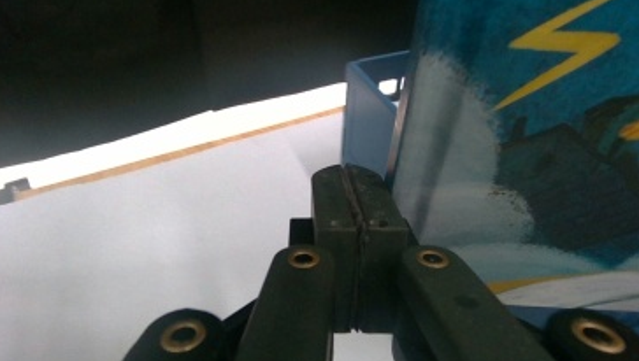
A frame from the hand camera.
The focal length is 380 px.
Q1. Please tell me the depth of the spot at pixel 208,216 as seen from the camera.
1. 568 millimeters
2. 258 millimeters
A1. 2

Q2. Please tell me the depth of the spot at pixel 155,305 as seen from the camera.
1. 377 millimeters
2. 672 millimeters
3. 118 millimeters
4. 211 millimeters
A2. 4

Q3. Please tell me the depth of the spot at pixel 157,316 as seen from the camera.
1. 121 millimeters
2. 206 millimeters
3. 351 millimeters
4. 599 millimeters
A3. 2

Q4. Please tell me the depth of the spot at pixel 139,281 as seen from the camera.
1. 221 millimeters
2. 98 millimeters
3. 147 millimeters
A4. 1

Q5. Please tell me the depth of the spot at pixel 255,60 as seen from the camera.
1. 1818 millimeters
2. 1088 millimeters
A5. 2

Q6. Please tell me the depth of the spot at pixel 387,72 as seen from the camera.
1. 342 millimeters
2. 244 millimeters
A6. 2

